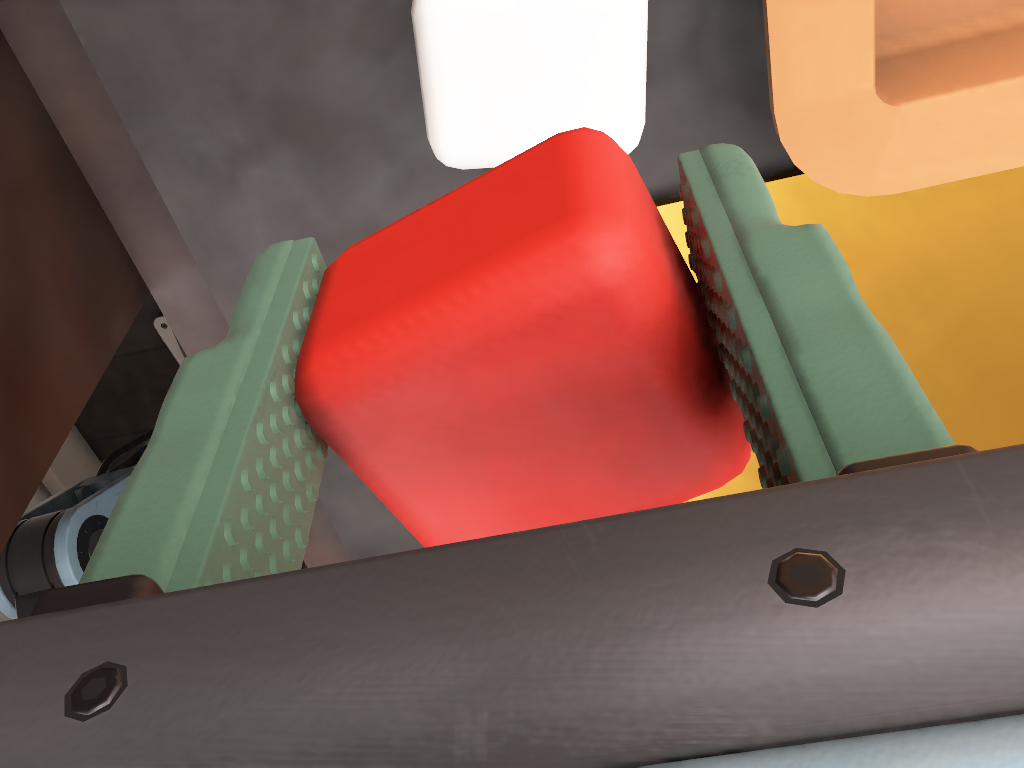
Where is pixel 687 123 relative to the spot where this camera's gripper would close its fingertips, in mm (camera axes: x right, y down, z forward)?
(49, -48, 97)

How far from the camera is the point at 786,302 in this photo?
0.339ft

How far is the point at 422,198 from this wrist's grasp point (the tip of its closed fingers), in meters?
0.12

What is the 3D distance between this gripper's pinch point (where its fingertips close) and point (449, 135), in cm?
7.0

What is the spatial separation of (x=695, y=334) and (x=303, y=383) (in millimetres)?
52

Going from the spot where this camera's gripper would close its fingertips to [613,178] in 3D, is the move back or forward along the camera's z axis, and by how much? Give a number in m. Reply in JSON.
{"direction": "back", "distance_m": 0.031}

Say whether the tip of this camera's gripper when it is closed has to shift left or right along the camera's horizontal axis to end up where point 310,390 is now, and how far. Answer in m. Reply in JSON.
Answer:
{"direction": "left", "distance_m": 0.026}

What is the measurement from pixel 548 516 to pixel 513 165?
51 millimetres

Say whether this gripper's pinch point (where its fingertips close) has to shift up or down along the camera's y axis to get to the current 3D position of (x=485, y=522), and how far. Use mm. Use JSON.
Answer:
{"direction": "down", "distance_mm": 43}

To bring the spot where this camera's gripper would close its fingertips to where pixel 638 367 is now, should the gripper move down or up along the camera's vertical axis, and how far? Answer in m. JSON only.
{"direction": "down", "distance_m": 0.020}

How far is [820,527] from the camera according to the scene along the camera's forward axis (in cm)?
6.2

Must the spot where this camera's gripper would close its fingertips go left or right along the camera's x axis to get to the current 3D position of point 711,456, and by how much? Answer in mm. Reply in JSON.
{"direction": "right", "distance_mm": 29}

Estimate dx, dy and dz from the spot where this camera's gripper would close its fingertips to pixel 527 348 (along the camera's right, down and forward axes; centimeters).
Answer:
(0.3, 1.8, -3.7)

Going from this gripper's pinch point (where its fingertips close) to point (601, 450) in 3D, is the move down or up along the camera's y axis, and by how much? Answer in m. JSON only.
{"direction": "down", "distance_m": 0.032}

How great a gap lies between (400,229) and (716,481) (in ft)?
0.20

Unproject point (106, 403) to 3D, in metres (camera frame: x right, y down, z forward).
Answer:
(-0.574, 0.028, 1.290)

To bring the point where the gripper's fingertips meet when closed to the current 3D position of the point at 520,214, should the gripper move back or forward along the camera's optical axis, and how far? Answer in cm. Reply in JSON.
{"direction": "back", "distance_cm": 3.2}

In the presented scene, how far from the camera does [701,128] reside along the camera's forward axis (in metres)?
0.25

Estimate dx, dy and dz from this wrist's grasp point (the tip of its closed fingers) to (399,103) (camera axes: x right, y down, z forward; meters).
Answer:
(-0.029, -0.052, 0.093)

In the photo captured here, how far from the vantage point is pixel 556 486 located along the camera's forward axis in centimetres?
12.9
